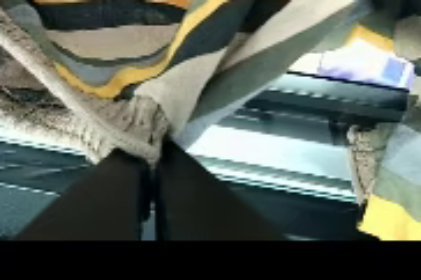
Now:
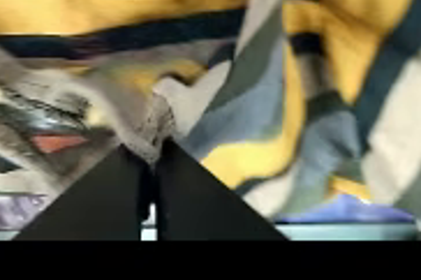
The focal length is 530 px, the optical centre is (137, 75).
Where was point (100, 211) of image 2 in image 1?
on the gripper
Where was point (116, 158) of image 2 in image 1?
on the gripper
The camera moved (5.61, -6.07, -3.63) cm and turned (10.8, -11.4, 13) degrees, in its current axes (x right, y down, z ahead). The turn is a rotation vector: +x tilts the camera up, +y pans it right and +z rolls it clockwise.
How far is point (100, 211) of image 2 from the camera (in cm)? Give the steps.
Match in image 1: it moves with the camera, so can't triangulate
Depth by eye ≈ 10.7 cm
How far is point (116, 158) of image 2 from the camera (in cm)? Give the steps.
Match in image 1: it moves with the camera, so can't triangulate
Depth by eye ≈ 13.5 cm
